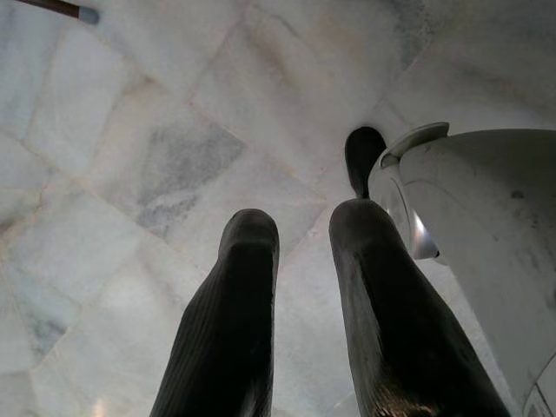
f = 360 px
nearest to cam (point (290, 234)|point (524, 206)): Point (524, 206)
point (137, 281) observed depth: 707 millimetres
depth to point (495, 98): 569 millimetres
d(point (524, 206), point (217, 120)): 569 millimetres
